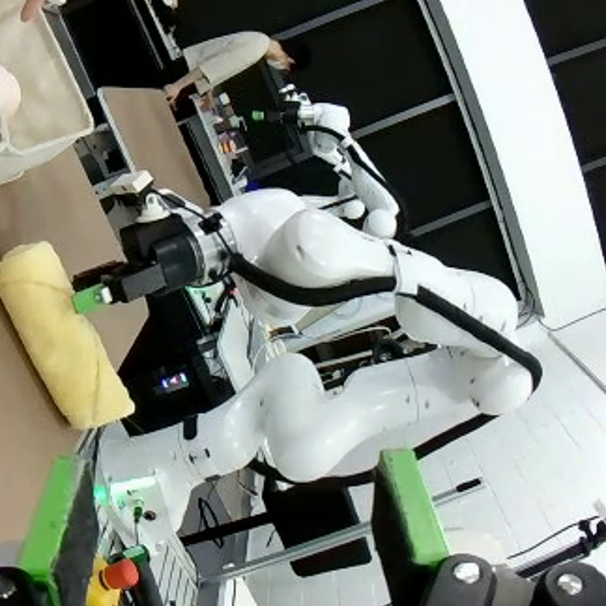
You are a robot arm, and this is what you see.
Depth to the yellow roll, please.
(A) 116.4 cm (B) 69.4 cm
B
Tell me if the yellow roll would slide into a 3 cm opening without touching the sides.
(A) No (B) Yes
A
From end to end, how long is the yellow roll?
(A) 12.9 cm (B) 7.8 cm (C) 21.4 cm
C
